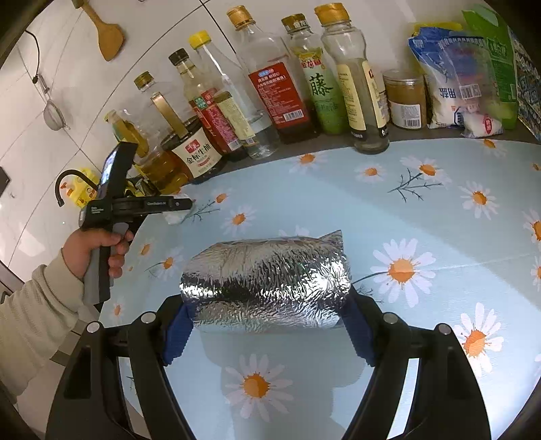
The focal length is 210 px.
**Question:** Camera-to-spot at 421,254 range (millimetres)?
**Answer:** 143

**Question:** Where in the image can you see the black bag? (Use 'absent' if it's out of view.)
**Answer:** absent

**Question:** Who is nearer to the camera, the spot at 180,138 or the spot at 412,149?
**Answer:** spot at 412,149

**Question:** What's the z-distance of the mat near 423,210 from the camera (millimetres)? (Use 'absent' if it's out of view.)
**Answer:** 163

